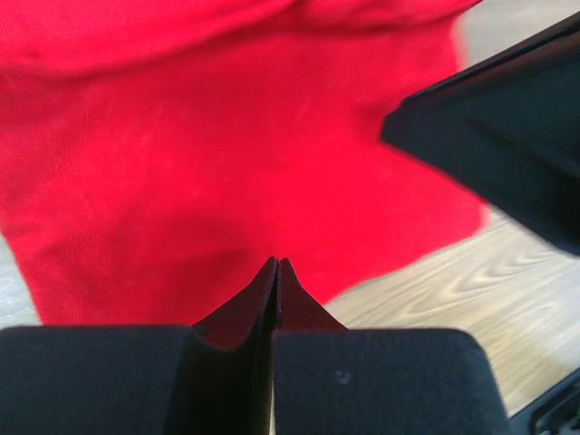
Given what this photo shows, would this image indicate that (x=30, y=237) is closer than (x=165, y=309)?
Yes

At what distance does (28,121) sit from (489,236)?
0.298m

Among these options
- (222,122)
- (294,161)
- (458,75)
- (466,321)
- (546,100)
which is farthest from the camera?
(466,321)

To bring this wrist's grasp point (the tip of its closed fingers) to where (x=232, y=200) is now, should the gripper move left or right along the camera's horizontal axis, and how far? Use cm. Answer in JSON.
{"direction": "left", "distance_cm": 2.3}

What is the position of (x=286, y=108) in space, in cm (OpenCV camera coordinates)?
(-0.3, -5.6, 17.4)

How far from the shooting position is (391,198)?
21.5 centimetres

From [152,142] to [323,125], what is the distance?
85 millimetres

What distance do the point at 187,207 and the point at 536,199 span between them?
138 millimetres

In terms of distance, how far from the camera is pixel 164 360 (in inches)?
1.25

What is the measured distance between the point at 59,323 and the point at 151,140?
0.281 feet

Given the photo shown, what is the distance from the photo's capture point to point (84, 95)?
0.136m

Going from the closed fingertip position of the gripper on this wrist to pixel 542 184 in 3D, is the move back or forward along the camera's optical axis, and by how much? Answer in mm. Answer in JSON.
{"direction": "back", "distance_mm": 34}

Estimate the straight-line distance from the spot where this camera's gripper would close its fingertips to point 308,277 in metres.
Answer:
0.054

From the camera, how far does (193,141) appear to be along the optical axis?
0.158 metres

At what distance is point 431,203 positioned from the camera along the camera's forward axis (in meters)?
0.229

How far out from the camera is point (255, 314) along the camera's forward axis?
8.6 centimetres

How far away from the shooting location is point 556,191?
113 millimetres

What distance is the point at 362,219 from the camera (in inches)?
8.24

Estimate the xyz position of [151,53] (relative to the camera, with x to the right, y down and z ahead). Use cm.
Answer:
(-5.6, -6.7, 14.1)

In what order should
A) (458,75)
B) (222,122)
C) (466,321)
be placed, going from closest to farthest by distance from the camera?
1. (458,75)
2. (222,122)
3. (466,321)

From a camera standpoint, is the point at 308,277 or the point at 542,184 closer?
the point at 542,184

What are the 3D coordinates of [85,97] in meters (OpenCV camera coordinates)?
(-0.080, -0.048, 0.136)

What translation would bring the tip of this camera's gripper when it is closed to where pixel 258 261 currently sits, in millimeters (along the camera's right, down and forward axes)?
(-11, 2, 35)

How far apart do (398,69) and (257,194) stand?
0.105 m

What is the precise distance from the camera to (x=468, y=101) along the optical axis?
0.115 m

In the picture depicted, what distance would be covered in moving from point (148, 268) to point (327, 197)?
0.323 feet

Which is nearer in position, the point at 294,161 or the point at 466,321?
the point at 294,161
